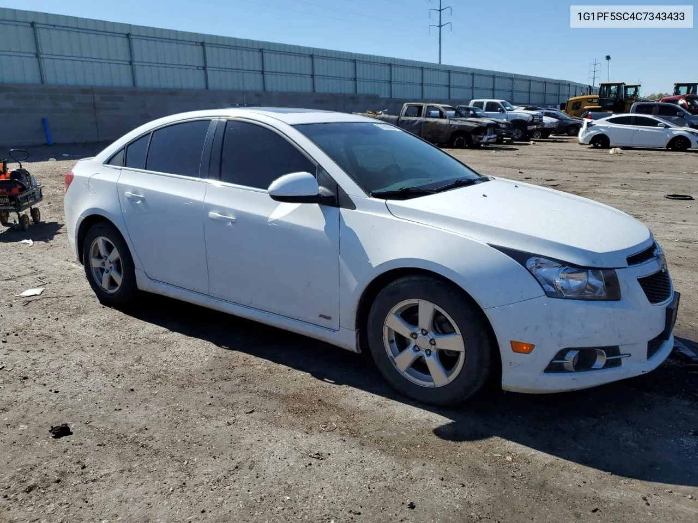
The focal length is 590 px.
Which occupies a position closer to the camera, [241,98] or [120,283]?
[120,283]

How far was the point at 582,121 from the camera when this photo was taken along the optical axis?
34000 millimetres

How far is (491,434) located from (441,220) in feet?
3.91

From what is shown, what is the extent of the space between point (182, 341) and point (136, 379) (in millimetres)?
678

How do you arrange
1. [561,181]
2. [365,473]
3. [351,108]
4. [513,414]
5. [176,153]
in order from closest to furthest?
[365,473], [513,414], [176,153], [561,181], [351,108]

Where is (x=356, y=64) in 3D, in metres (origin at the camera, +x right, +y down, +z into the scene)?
(0.52, -12.93, 38.69)

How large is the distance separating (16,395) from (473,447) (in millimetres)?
2796

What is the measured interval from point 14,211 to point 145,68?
20857mm

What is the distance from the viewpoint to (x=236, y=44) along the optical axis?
3097cm

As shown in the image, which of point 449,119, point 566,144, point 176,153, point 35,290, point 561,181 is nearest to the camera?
point 176,153

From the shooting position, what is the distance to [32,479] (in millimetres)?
2838

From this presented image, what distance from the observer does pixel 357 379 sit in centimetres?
386

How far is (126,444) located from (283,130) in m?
2.23

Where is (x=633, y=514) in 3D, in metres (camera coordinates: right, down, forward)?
(1.21, 1.08, 2.52)

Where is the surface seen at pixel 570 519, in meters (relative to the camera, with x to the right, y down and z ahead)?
(0.94, 1.09, 2.50)

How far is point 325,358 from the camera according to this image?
4199mm

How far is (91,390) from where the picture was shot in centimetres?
375

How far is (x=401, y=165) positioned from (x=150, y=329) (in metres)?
2.39

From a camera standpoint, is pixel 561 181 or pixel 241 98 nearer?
pixel 561 181

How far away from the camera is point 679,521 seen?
247 cm

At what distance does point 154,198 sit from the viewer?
15.0ft

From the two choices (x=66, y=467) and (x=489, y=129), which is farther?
(x=489, y=129)

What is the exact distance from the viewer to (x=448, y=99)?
49.3m
